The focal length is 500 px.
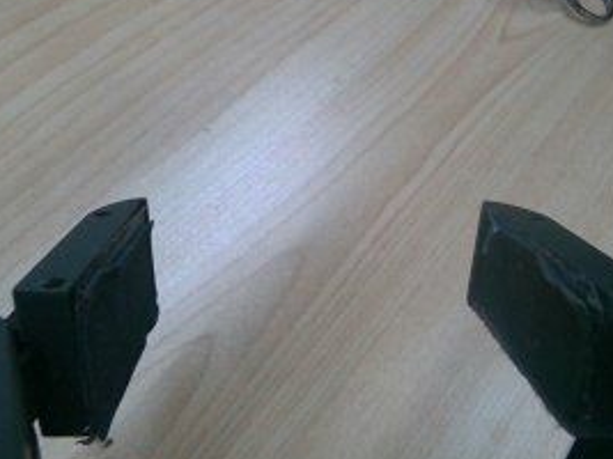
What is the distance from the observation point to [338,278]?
0.521 ft

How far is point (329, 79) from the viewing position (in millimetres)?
194

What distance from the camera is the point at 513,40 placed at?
22.4cm

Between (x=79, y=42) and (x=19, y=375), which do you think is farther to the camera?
(x=79, y=42)

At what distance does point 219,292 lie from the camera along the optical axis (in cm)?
14.9

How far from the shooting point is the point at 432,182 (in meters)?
0.18

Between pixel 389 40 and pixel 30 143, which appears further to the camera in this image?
pixel 389 40

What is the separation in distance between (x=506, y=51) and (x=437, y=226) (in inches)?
3.81

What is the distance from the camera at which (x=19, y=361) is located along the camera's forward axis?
0.221ft

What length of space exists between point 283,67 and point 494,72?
9.0 centimetres

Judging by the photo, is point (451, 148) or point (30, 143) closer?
point (30, 143)

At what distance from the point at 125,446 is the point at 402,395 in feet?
0.26

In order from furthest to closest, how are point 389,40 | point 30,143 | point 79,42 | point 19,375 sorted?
point 389,40 > point 79,42 > point 30,143 > point 19,375

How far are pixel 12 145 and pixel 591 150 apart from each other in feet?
0.70

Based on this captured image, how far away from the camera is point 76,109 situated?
0.17 metres

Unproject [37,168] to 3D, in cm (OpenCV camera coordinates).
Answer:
(-8.5, -1.9, 15.4)

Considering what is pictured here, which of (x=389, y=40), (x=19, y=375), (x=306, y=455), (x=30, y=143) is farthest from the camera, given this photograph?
(x=389, y=40)

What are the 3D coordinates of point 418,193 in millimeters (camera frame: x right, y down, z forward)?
(40, -12, 179)

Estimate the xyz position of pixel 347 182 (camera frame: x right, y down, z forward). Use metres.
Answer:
(0.014, -0.016, 0.175)

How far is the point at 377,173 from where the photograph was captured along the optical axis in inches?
7.06

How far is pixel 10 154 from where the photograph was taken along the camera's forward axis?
15.4 centimetres

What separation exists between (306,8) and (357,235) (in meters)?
0.10

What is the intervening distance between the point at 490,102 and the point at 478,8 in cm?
5.4
